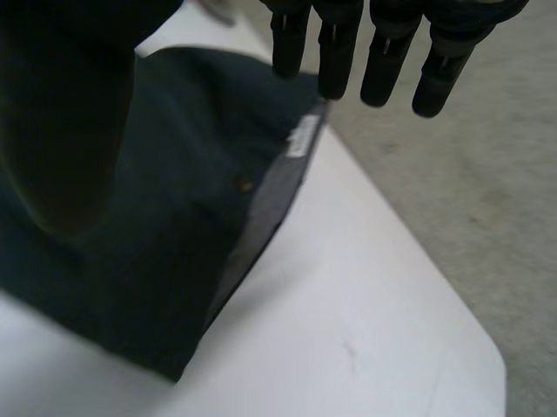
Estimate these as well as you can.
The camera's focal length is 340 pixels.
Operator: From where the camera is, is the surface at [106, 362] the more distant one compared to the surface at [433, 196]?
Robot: No
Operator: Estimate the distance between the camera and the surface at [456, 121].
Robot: Somewhere near 60.3 cm.
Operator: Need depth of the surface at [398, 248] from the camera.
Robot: Roughly 59.6 cm.
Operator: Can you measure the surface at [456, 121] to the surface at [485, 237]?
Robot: Close to 21.5 cm.
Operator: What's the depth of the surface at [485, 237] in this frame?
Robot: It's 61.1 cm away.
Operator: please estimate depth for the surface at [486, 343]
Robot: About 60.5 cm from the camera.
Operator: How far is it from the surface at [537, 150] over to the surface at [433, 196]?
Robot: Looks like 17.4 cm.
